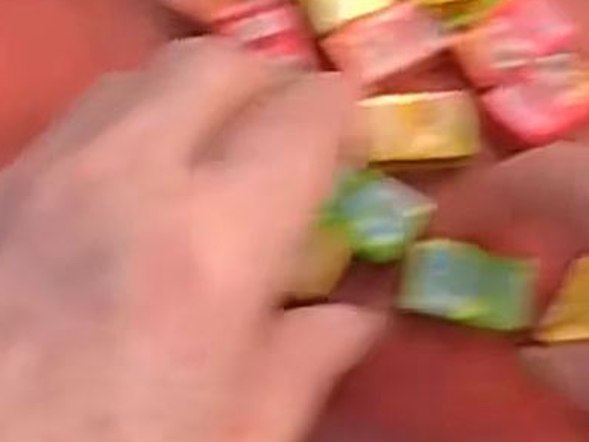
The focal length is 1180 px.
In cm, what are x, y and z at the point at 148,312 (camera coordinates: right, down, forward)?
(-2.3, 1.4, 18.3)

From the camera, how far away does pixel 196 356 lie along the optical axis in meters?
0.190

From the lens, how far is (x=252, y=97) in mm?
227

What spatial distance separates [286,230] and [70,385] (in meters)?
0.049

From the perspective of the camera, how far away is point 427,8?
0.287 m

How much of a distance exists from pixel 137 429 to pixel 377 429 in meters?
0.098

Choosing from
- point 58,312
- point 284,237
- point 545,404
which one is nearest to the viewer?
point 58,312

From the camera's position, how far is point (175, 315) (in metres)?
0.185

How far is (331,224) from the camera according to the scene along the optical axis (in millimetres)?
268

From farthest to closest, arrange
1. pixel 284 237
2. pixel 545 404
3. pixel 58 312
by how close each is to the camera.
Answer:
pixel 545 404, pixel 284 237, pixel 58 312

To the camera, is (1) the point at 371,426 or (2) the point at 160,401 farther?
(1) the point at 371,426

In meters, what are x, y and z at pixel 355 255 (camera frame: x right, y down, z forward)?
(0.014, 0.008, 0.268)

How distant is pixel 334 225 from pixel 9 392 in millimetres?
107

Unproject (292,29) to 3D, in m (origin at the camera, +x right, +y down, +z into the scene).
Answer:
(-0.001, -0.045, 0.279)

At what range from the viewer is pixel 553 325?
0.869ft

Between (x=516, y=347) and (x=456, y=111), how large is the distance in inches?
2.21

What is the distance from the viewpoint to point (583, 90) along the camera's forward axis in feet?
0.933

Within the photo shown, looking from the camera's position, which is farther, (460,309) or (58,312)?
(460,309)

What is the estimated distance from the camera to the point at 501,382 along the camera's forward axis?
0.266 meters

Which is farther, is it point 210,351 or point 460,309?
point 460,309

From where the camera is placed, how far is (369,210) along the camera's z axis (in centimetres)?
26.9

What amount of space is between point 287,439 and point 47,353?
0.193 ft

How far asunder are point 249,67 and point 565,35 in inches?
3.68
